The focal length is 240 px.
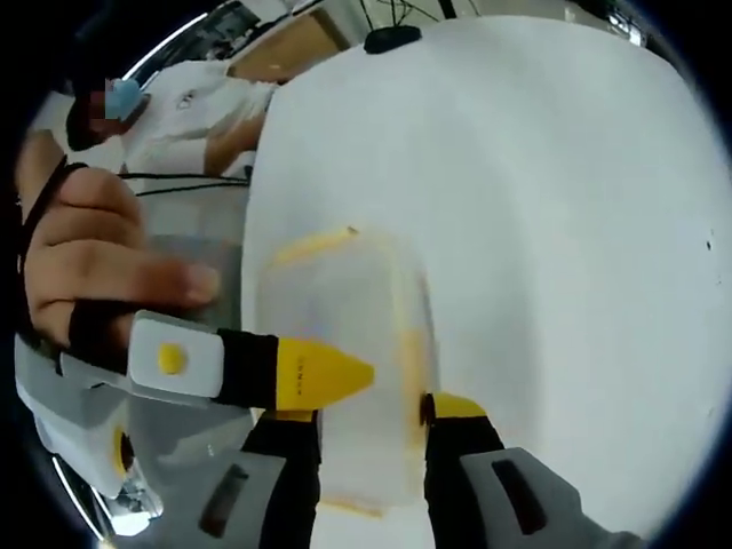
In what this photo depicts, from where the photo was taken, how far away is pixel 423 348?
0.178 m

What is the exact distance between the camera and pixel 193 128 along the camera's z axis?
0.433 meters

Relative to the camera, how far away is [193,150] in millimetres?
440

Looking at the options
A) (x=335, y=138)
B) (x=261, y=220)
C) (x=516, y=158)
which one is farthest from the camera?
(x=261, y=220)

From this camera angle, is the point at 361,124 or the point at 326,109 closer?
the point at 361,124

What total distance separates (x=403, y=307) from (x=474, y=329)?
5.9 centimetres

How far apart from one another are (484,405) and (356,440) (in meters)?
0.117

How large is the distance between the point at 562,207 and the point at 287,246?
27.2 centimetres

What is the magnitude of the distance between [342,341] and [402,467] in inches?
5.10

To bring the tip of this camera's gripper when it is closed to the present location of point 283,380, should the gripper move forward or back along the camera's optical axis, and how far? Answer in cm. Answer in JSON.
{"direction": "back", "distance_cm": 5.6}

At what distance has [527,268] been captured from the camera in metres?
0.154

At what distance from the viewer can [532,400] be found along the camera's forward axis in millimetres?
135

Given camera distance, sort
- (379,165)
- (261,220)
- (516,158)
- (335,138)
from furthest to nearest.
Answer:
(261,220), (335,138), (379,165), (516,158)

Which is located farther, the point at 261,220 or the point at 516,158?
the point at 261,220

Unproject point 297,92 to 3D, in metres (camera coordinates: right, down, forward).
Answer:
(-0.131, -0.346, 0.326)

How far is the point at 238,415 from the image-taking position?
0.252m

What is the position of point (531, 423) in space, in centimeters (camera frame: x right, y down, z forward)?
(12.4, 10.9, 13.1)

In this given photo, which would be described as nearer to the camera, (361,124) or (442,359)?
(442,359)

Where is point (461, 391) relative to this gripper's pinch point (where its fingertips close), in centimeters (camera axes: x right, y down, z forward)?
(5.8, 2.8, 3.3)

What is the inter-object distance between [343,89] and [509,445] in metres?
0.459

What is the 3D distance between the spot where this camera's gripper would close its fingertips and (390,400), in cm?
6.8

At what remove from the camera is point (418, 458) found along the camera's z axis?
0.535ft

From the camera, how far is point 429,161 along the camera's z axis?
20.0cm

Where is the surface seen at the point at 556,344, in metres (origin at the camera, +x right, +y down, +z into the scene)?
(0.138, 0.046, 0.135)

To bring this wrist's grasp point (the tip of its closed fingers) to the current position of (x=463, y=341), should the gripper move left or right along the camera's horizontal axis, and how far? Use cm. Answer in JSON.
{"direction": "right", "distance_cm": 5.9}

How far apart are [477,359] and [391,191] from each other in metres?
0.161

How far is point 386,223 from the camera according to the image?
20.8 centimetres
